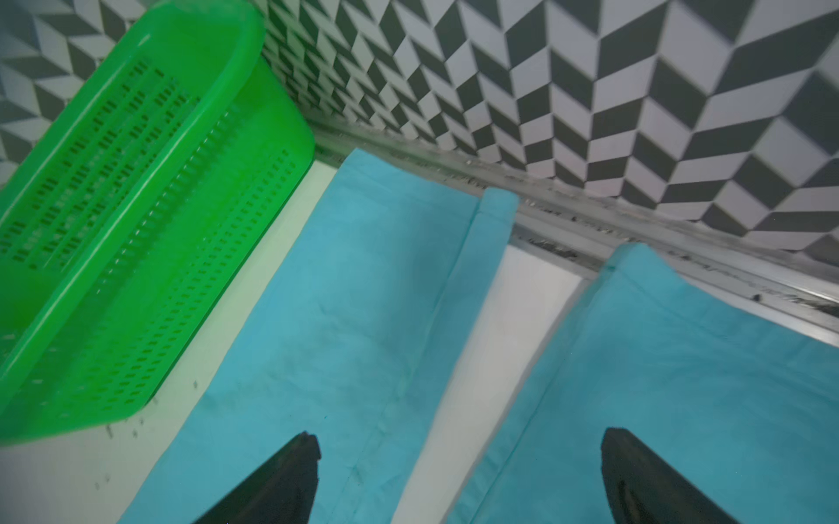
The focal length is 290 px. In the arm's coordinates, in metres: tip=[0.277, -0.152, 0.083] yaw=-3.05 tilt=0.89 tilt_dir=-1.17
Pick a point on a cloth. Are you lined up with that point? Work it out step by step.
Cloth: pixel (345, 352)
Where the gripper would land if it went straight down: (496, 420)
Gap right in the picture ≈ -0.104 m
Gap up in the picture ≈ 0.038 m
Picture right, in the arm's axes = (cos(yaw), sin(yaw)) = (cos(-3.05), sin(-3.05)) = (-0.996, -0.091)
Picture up, in the arm's axes = (-sin(yaw), cos(yaw)) = (0.091, -0.996)
Move = gap right * picture right + gap up * picture up = -0.104 * (-0.996, -0.091) + 0.038 * (0.091, -0.996) = (0.107, -0.028) m
Goal = tip + move = (0.277, -0.152) + (0.107, -0.028) = (0.384, -0.180) m
Length of the move = sqrt(0.107^2 + (-0.028)^2) = 0.111 m
Lined up (within 0.02 m)? 0.111 >= 0.02, so no
